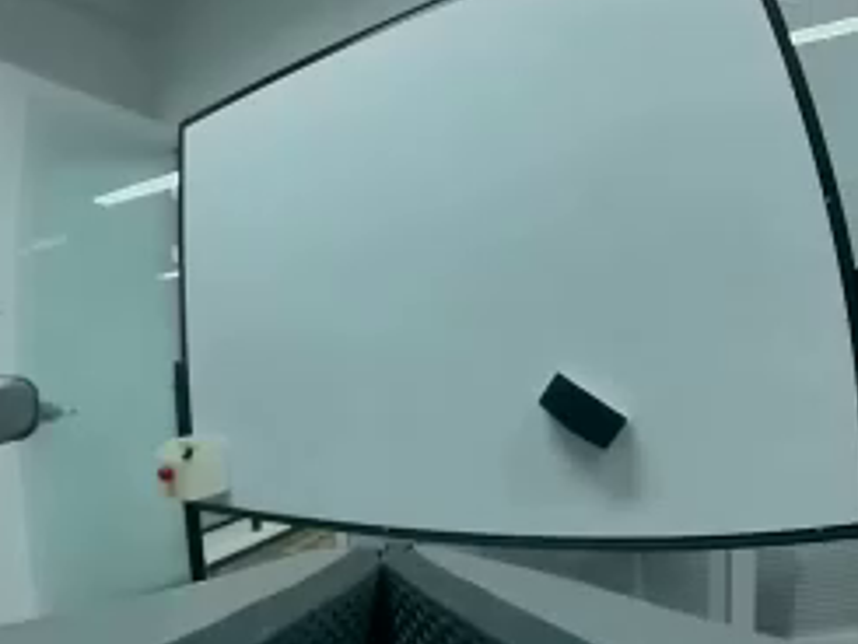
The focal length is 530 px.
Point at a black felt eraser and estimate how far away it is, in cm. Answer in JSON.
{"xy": [572, 407], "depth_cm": 65.9}
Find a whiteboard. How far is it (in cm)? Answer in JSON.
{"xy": [572, 169], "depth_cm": 72.1}
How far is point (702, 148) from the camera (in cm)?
63.3
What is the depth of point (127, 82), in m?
2.57
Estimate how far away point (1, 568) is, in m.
1.57
